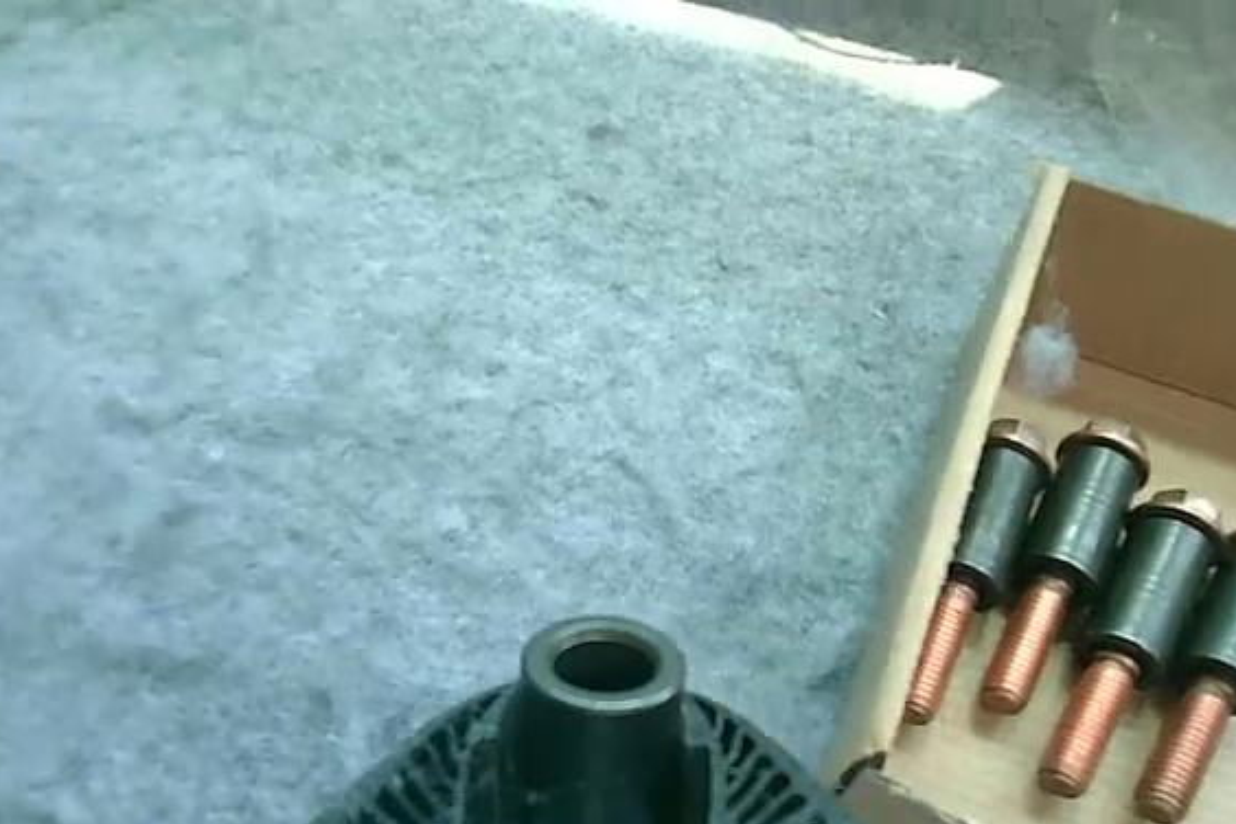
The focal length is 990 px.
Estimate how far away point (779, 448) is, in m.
0.238
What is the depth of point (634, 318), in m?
0.258
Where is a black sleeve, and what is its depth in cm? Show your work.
Location: (599, 757)
Edges: (502, 777), (687, 777)
Size in the image = 687 - 502 = 185 px
Actual size ≈ 2.2 cm
Distance from the camera = focal length · actual size / size in the image = 990 · 2.2 / 185 = 11.8 cm
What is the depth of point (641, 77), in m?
0.315
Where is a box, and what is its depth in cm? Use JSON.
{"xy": [1195, 288], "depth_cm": 23.1}
